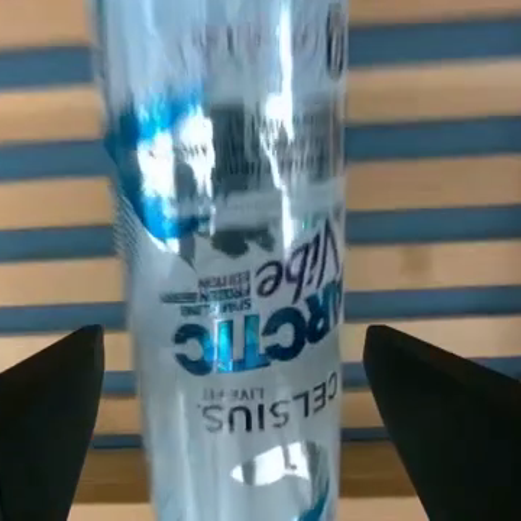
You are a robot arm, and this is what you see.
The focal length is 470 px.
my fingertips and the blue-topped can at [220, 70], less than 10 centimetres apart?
Yes

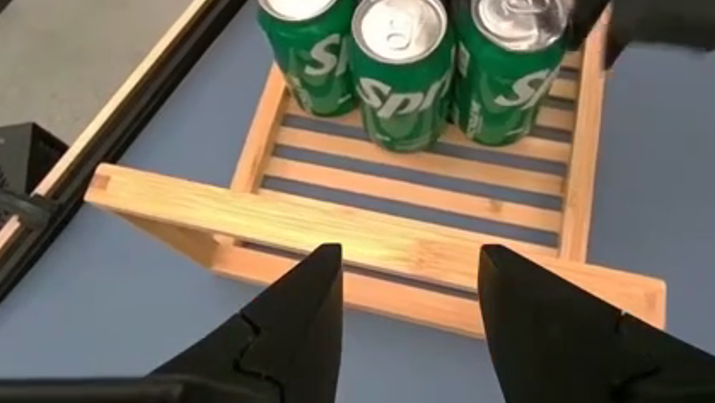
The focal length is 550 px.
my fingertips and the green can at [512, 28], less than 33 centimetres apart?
Yes

